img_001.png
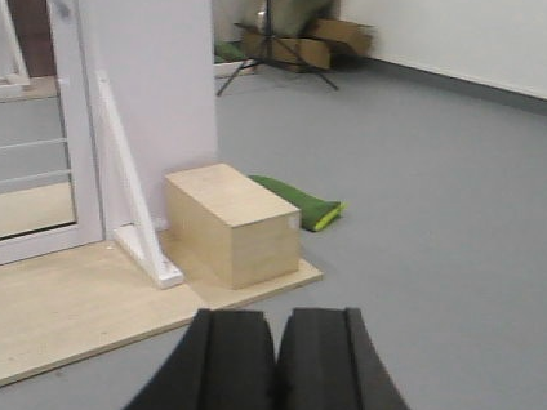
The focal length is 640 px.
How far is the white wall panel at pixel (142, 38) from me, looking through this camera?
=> 1.89 m
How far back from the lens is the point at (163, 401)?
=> 0.11 m
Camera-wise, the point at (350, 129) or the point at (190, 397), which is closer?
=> The point at (190, 397)
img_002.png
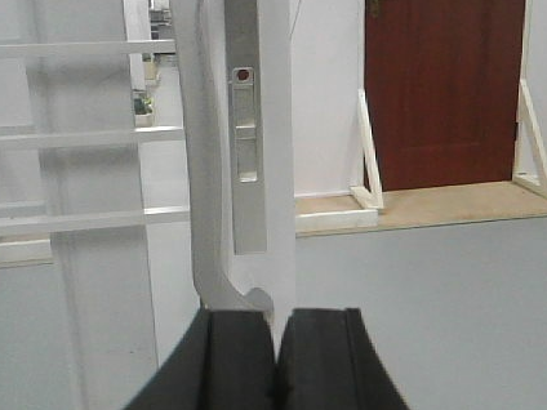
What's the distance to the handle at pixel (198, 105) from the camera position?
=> 0.49 m
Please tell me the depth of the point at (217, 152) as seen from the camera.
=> 0.50 m
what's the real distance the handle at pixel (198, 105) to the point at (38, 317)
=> 0.21 m
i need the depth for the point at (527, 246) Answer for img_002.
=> 2.64 m
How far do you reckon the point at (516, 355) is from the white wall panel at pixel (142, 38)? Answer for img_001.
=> 1.36 m
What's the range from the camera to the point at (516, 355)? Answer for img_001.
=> 1.64 m
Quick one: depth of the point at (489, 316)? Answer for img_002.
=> 2.09 m
